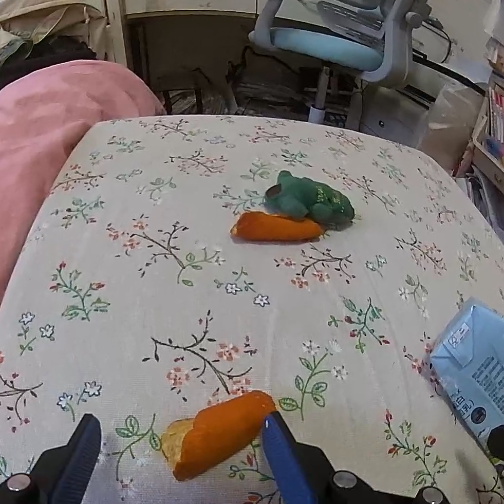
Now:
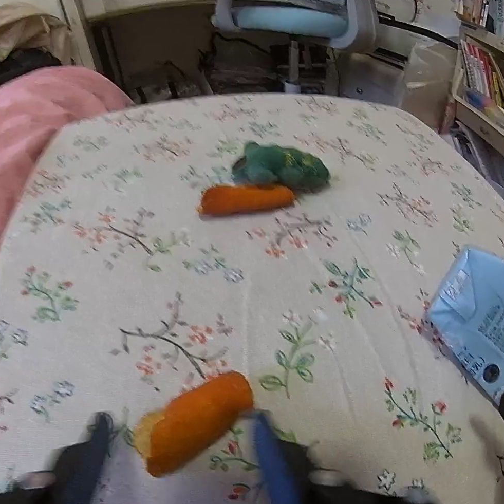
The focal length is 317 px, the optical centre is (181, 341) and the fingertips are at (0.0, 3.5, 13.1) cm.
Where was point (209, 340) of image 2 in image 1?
[235, 359]
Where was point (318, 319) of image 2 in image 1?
[333, 350]
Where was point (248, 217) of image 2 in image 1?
[277, 245]
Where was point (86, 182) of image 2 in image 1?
[120, 184]
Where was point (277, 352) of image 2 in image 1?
[295, 376]
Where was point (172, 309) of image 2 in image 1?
[202, 324]
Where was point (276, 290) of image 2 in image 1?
[298, 319]
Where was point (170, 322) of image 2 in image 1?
[200, 337]
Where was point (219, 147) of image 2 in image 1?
[252, 170]
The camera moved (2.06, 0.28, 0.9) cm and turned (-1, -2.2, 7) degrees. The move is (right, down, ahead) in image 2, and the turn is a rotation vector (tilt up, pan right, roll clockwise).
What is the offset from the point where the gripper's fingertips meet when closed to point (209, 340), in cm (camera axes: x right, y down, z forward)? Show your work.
Same point in image 1: (235, 359)
Lens distortion: small
With the camera's turn undone = (235, 359) rotated by (1, 2.2, -7) degrees = (249, 346)
Shift in x = 249 − 209 = 40 px
Pixels from centre = 249 − 181 = 68 px
Depth = (focal length × move right − pixels from centre × move ahead) ÷ shift = (317 × 2.06 − 68 × 0.9) ÷ 40 = (653.02 − 61.2) ÷ 40 = 591.82 ÷ 40 = 14.8 cm
Right of the camera = (x − centre x) × depth ÷ focal length = (209 − 181) × 14.8 ÷ 317 = 1.3 cm
Down from the camera = (y − centre y) × depth ÷ focal length = (340 − 341) × 14.8 ÷ 317 = 0.0 cm
From the fingertips = (right, down, depth) − fingertips = (1.3, 0.0, 14.8) − (0.0, 3.5, 13.1) = (1.3, -3.5, 1.7) cm
Between the fingers? no
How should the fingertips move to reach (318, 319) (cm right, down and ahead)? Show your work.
Same point in image 1: (333, 350)
Lens distortion: too large to triangulate
Estimated depth ≈ 14.4 cm
Right of the camera ≈ 6.7 cm
Down from the camera ≈ -1.1 cm
From the fingertips = (right, down, depth) − fingertips = (6.7, -1.1, 14.4) − (0.0, 3.5, 13.1) = (6.7, -4.6, 1.3) cm
Between the fingers? no
